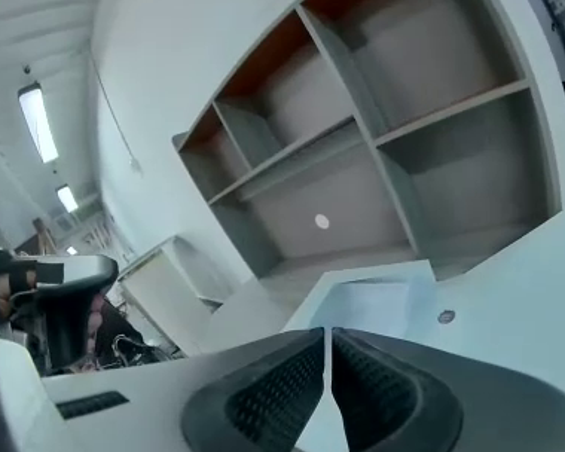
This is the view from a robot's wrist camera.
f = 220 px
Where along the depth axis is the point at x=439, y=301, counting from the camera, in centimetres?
29.4 centimetres
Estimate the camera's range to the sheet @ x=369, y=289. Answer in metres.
0.395 metres
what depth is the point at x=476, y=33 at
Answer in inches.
8.4 inches
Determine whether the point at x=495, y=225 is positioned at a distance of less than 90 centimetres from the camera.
yes
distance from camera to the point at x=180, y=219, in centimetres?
145.8 centimetres
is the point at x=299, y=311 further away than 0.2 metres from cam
yes
